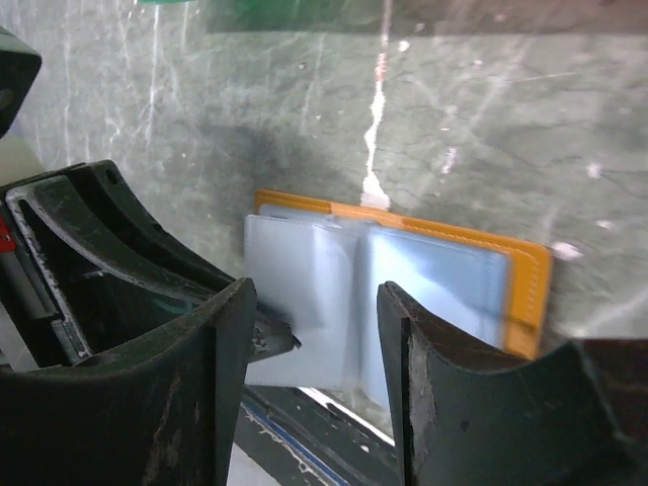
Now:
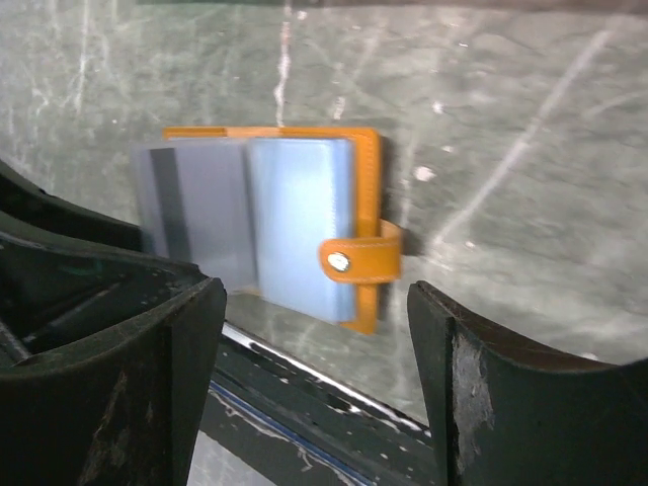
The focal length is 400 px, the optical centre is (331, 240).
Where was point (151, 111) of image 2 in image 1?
[221, 148]
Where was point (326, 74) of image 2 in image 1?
[433, 119]
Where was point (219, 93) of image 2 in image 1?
[297, 133]
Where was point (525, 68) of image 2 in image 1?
out of view
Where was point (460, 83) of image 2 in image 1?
[633, 140]
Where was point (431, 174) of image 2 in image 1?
[577, 253]
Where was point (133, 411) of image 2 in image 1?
on the gripper
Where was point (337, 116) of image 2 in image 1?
[446, 170]
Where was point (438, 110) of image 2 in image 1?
[595, 174]
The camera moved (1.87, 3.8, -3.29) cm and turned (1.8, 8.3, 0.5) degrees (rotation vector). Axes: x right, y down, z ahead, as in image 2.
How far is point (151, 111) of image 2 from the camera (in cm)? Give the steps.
In image 1: (221, 148)
Lens distortion: small
Corrected for the turn = (221, 148) rotated by (-1.8, -8.3, -0.5) degrees = (156, 158)
Disparity in y = 158 - 111 = 47 px
Pixels from centre = 158 - 240 = -82 px
Depth = (focal length * move down - pixels from centre * move ahead) / disparity = (400 * 3.8 - (-82) * (-3.29)) / 47 = (1520 - 269.78) / 47 = 1250.22 / 47 = 26.6 cm
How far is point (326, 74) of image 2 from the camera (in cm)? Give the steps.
In image 1: (433, 119)
Lens distortion: small
Corrected for the turn = (433, 119) rotated by (-1.8, -8.3, -0.5) degrees = (371, 135)
Disparity in y = 135 - 74 = 61 px
Pixels from centre = 135 - 240 = -105 px
Depth = (focal length * move down - pixels from centre * move ahead) / disparity = (400 * 3.8 - (-105) * (-3.29)) / 61 = (1520 - 345.45) / 61 = 1174.55 / 61 = 19.3 cm
